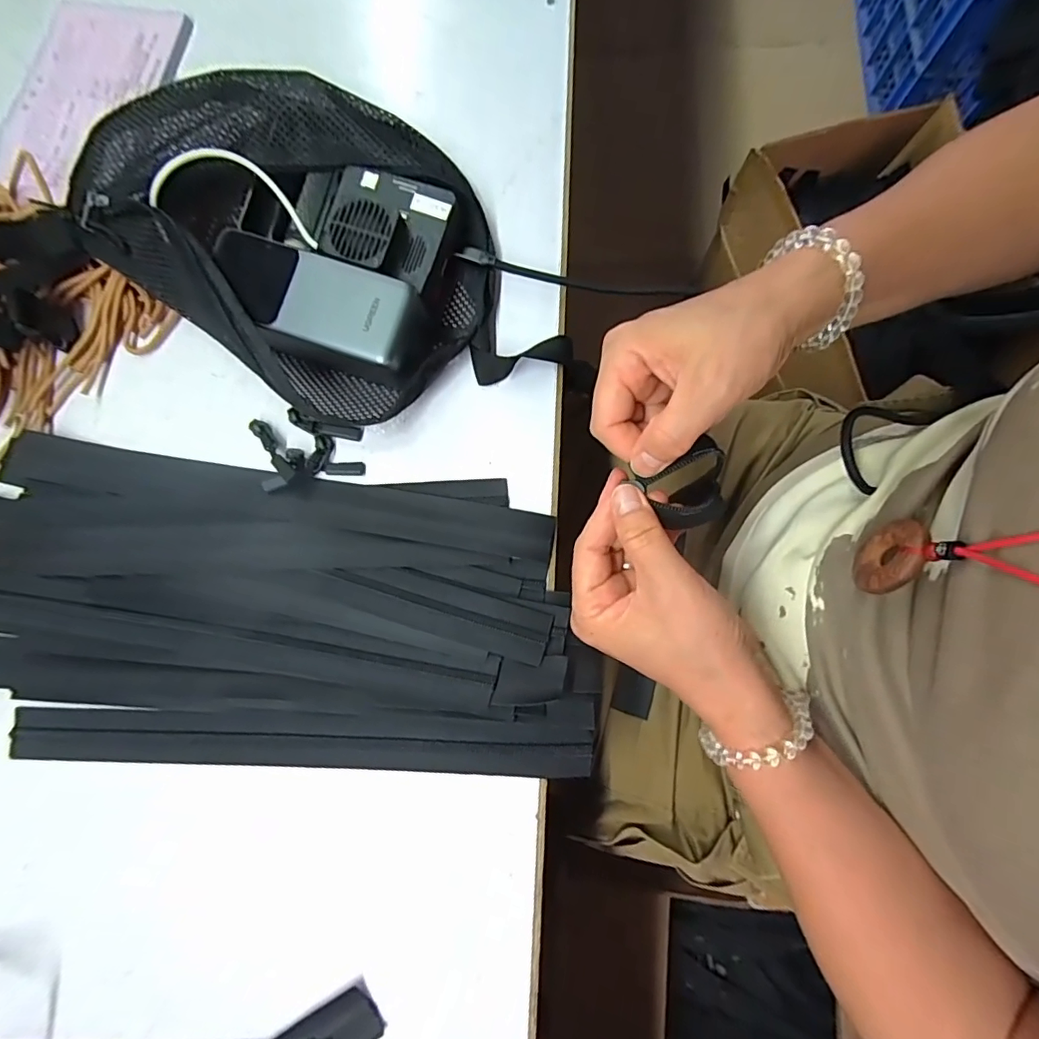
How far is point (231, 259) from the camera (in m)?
0.310
